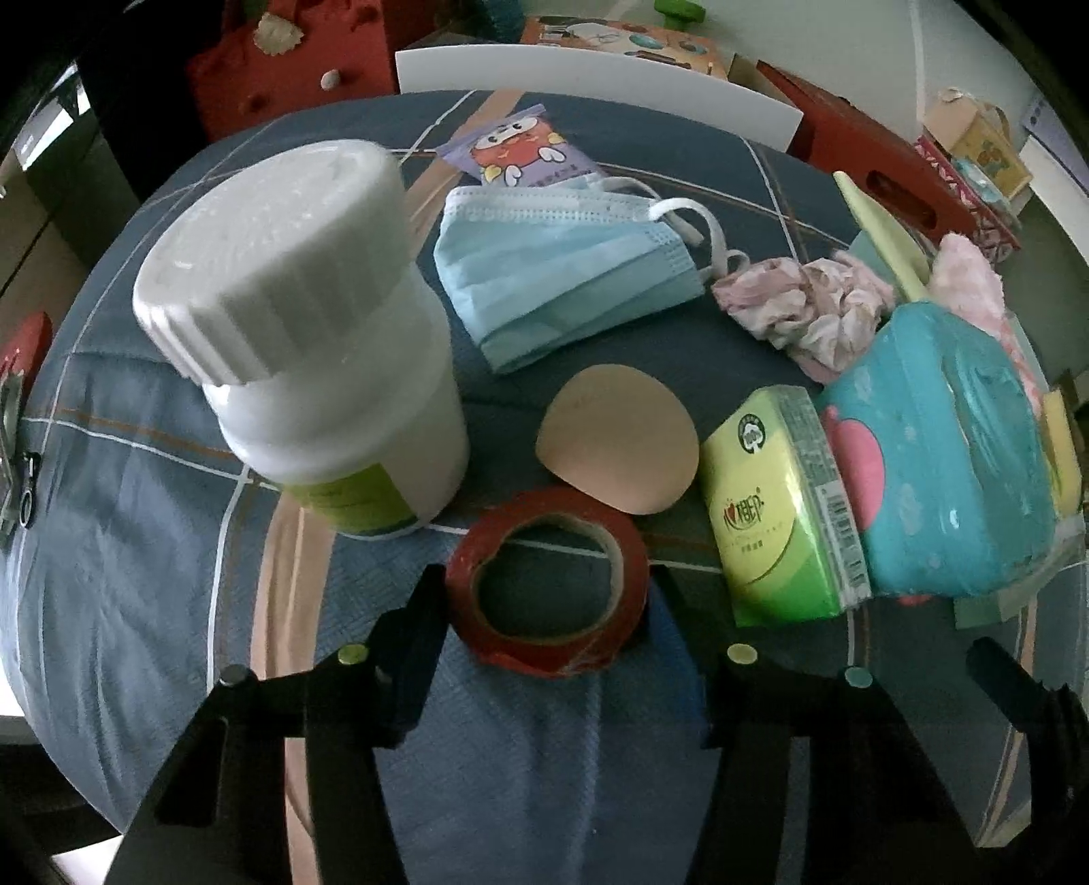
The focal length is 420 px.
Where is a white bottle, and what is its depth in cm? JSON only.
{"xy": [289, 385], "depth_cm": 5.8}
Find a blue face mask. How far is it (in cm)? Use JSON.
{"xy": [538, 268], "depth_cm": 13.2}
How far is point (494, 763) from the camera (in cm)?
10.4
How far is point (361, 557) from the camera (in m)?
0.12
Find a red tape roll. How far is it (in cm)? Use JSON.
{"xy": [587, 649], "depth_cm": 10.0}
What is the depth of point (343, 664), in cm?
7.1
